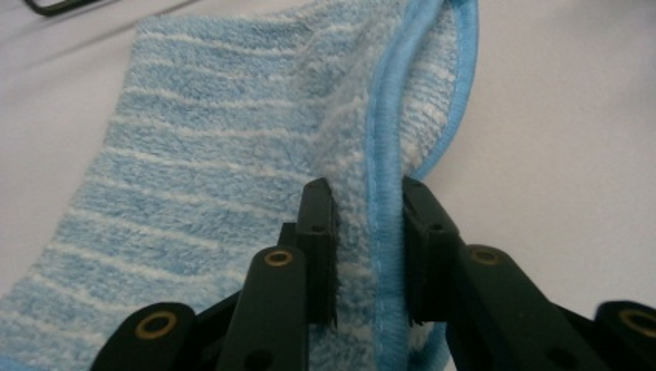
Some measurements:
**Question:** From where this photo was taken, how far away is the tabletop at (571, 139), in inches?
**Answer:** 7.1 in.

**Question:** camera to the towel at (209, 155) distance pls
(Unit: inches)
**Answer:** 5.4 in.

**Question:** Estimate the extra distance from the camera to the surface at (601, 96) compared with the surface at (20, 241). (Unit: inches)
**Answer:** 2.5 in.

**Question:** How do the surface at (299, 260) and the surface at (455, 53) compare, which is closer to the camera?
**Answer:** The surface at (299, 260).

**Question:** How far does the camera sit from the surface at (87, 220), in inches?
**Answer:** 4.8 in.

